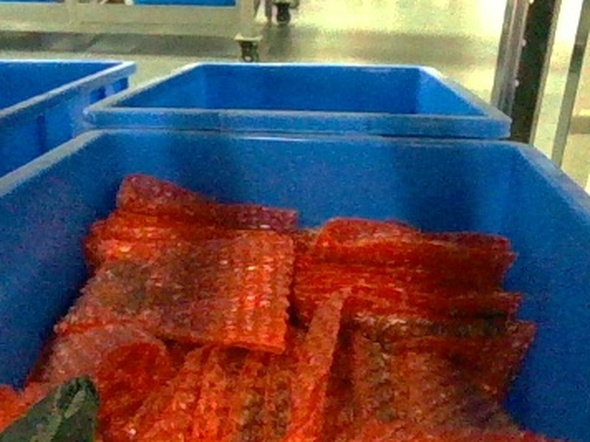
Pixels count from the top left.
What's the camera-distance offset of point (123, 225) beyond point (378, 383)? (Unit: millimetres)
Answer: 116 mm.
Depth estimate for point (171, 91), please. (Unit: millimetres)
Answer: 797 mm.
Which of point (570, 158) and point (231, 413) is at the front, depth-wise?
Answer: Point (231, 413).
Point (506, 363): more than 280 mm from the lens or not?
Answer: Yes.
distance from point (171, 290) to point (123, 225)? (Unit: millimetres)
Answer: 88 mm.
